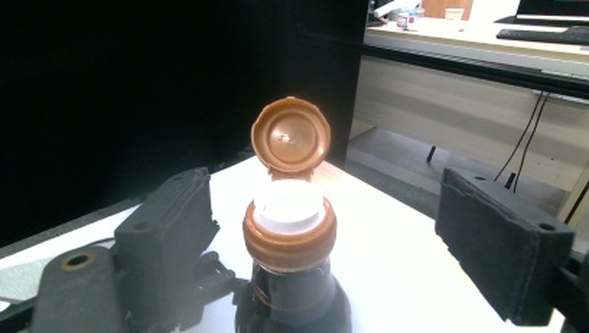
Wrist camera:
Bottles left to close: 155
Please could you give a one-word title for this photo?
Bottle
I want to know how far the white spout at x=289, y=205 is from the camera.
0.129 m
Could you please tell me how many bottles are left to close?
155 bottles
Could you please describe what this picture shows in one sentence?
A dark bottle with an open brown flip-top cap stands on a white surface between two black gripper jaws, with a desk and a keyboard in the background.
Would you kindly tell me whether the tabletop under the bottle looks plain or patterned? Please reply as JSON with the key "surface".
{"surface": "plain"}
